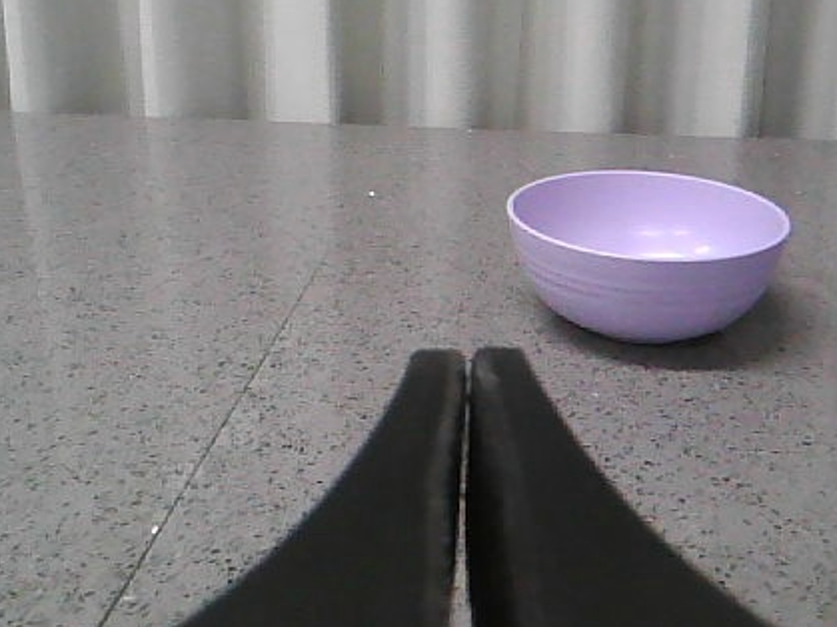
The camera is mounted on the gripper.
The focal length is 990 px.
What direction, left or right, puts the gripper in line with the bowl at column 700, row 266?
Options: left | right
right
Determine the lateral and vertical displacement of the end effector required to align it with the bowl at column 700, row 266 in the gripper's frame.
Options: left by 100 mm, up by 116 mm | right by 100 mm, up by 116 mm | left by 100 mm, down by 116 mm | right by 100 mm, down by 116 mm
right by 100 mm, down by 116 mm
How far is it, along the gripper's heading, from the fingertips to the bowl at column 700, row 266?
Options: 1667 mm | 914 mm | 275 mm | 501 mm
275 mm
